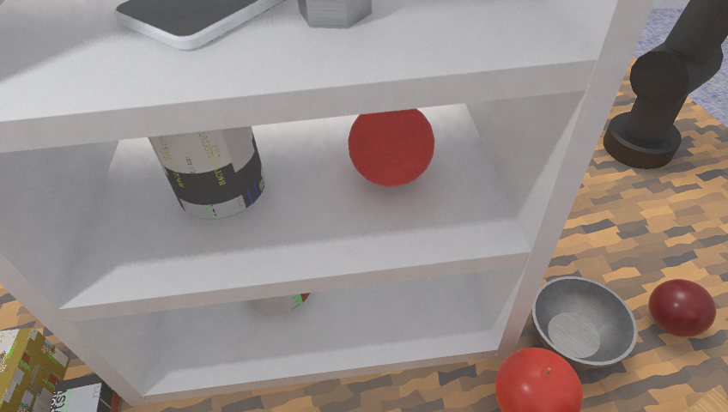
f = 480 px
Question: In terms of distance from the camera, does pixel (x=554, y=271) exceed the ball located at (x=682, y=307)? Return a boolean.
Answer: True

Question: Distance, the bowl located at (x=584, y=322) to pixel (x=418, y=216)?
Answer: About 0.247 meters.

Question: Is pixel (x=666, y=97) set back farther from the camera than the bowl located at (x=584, y=322)? Return a boolean.
Answer: True

Question: What's the spatial distance between pixel (x=494, y=335) and the ball located at (x=682, y=307)?
Answer: They're about 0.177 meters apart.

Question: what is distance of pixel (x=647, y=25) to the camera
Answer: The depth is 2.386 meters.

Question: From the camera, how far is pixel (x=418, y=216)?
Answer: 0.383 meters, roughly.

Question: Checking: how far is pixel (x=554, y=271) from pixel (x=666, y=97)?
Answer: The distance is about 0.253 meters.

